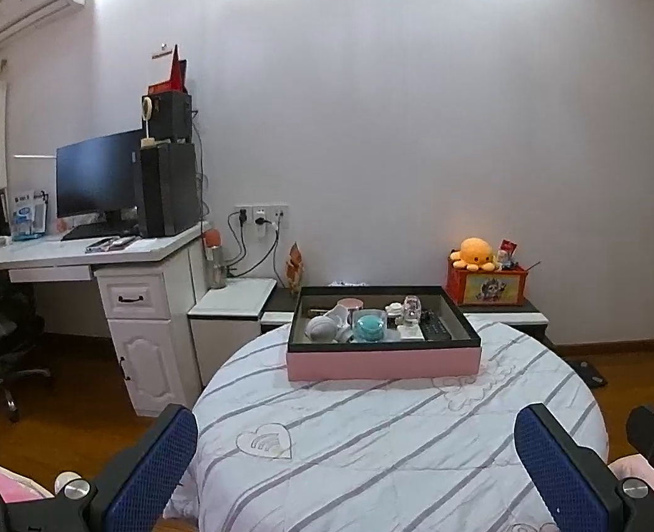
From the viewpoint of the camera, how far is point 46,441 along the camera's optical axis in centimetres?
120.6

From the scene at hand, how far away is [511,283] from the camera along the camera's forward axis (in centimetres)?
152.8

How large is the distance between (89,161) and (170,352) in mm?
1018

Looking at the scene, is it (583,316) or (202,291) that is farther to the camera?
(583,316)

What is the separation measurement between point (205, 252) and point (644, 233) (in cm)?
233.1

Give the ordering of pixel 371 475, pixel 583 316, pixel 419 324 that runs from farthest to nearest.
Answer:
1. pixel 583 316
2. pixel 419 324
3. pixel 371 475

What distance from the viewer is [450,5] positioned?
4.645 ft

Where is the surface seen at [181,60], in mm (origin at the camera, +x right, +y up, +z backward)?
(-701, 986, -1545)

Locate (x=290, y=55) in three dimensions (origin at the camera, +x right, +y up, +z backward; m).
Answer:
(-0.176, 0.945, -1.528)

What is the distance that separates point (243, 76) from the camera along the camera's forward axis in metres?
1.562

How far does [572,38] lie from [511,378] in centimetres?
187.0

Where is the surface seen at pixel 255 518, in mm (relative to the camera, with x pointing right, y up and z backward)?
(-72, -237, -302)

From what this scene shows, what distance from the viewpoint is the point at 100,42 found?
4.984 feet

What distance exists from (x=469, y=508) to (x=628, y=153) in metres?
2.086

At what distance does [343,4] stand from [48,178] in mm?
1820

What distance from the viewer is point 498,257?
168.1 cm

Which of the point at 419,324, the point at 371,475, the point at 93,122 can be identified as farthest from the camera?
the point at 93,122

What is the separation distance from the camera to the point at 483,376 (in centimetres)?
51.8

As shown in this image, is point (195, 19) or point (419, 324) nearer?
point (419, 324)

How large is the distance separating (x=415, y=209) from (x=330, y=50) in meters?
0.828

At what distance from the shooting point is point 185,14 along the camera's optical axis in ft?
4.864

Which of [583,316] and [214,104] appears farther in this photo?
[583,316]

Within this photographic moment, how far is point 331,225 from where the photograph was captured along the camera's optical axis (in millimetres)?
1737
